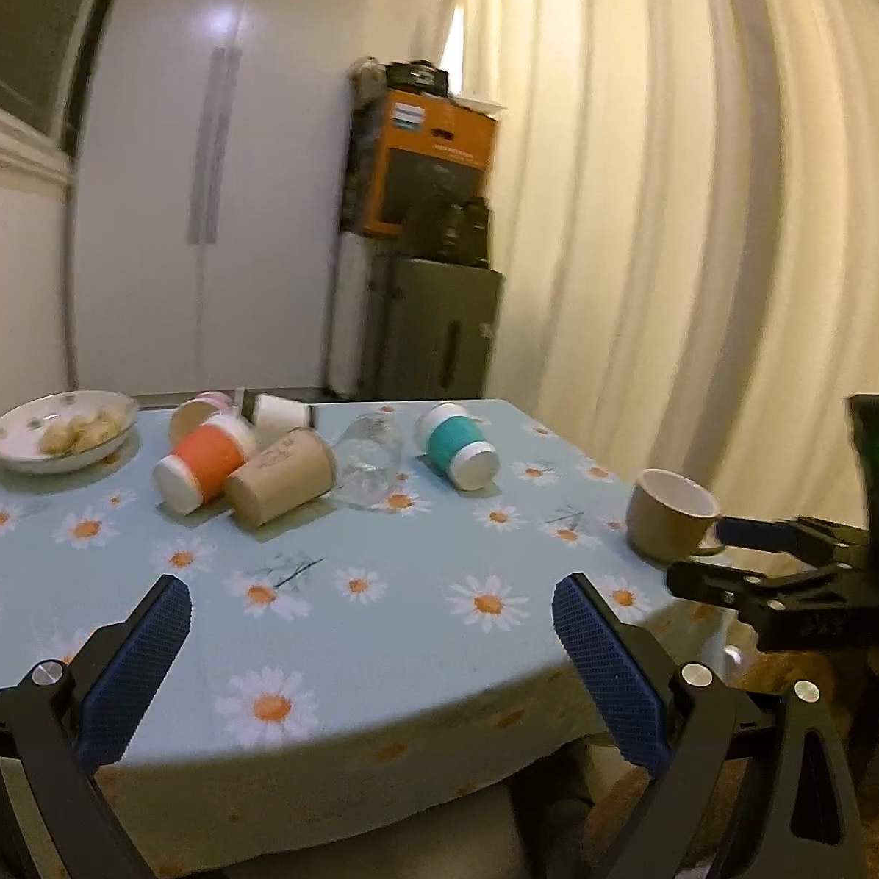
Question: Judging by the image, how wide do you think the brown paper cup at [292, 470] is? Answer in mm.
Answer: 57 millimeters

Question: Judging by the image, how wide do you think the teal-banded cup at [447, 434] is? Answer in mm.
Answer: 65 millimeters

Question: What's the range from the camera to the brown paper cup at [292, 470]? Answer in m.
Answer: 0.394 meters

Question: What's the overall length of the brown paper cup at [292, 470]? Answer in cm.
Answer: 10.4 centimeters

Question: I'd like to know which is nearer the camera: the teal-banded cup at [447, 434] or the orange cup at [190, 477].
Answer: the orange cup

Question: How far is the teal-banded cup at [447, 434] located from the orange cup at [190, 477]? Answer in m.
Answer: 0.276 meters

